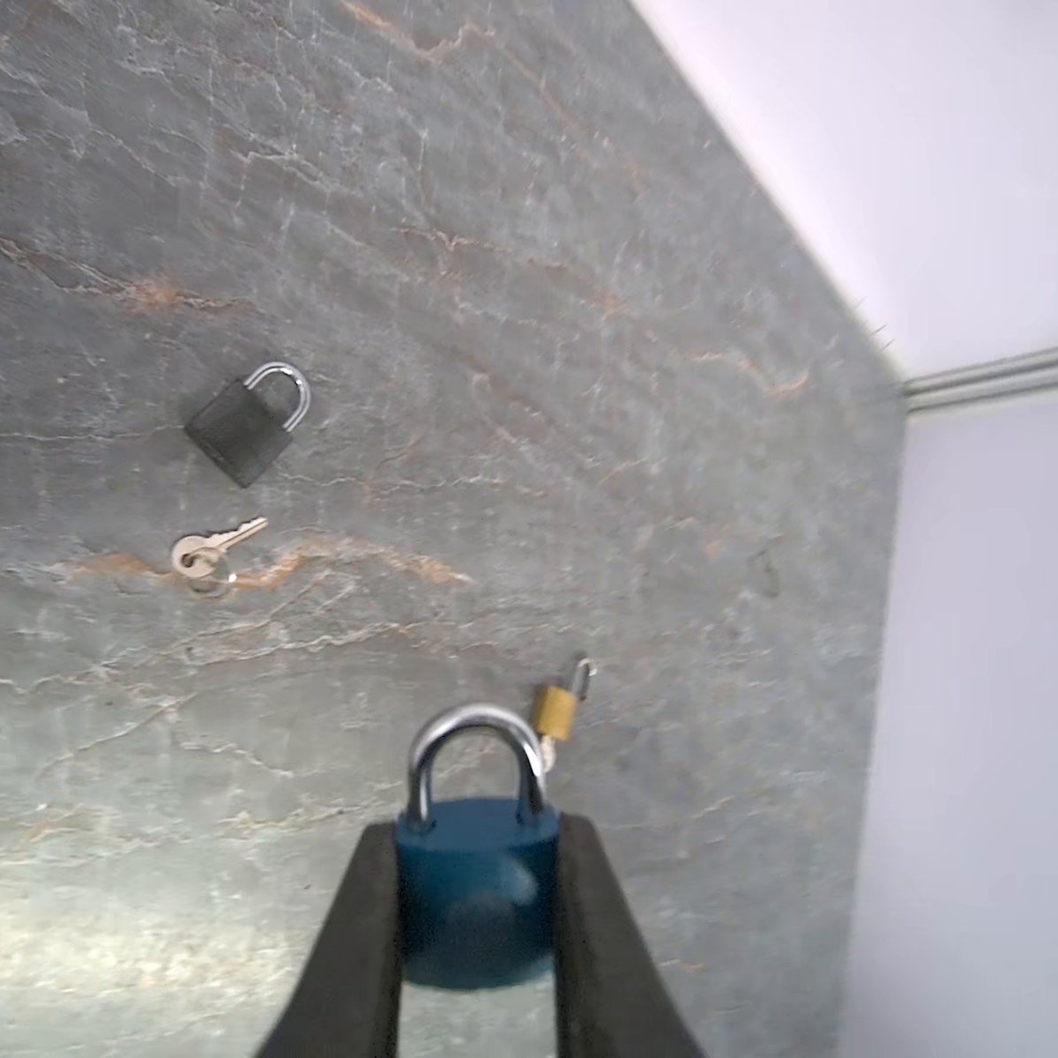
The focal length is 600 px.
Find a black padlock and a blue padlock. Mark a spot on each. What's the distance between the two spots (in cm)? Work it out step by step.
Black padlock: pixel (237, 431), depth: about 23.8 cm
Blue padlock: pixel (479, 846), depth: about 8.2 cm
Gap in the image plane: about 12.0 cm
Depth gap = 23.8 - 8.2 = 15.6 cm
Distance = sqrt(gap in the image plane^2 + depth gap^2) = sqrt(12.0^2 + 15.6^2) = 19.7 cm
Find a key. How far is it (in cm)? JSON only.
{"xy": [190, 563], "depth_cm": 23.6}
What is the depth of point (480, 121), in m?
0.335
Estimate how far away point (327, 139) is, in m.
0.281
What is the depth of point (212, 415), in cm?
23.4
